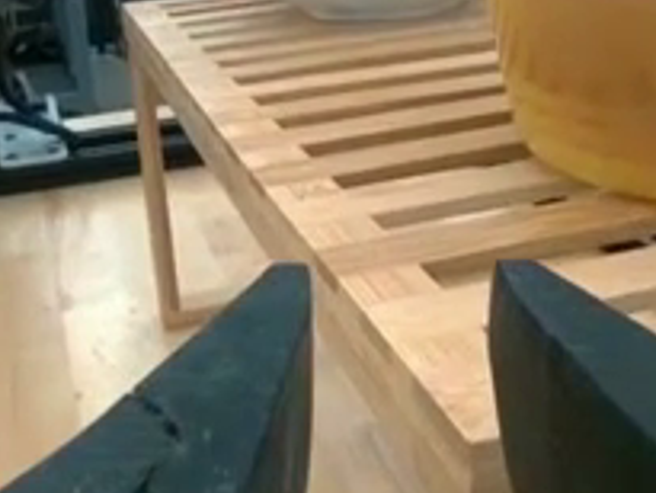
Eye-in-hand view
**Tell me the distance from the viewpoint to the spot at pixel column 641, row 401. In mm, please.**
Around 76 mm.

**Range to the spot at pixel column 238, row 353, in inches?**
Looks like 3.3 in.

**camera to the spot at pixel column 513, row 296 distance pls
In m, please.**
Looks like 0.098 m.

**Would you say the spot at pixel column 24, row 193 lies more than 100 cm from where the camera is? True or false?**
false

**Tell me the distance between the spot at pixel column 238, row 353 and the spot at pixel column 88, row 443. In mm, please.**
Somewhere around 17 mm.

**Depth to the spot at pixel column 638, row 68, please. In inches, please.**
It's roughly 8.0 in from the lens.

